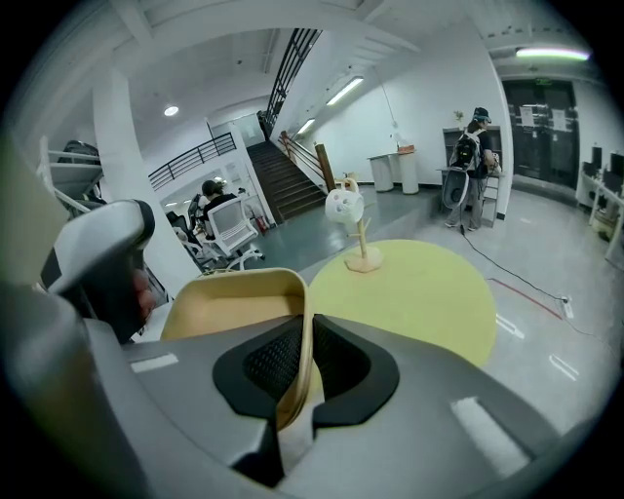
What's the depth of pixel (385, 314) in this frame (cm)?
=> 36 cm
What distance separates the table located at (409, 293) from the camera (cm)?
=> 38 cm
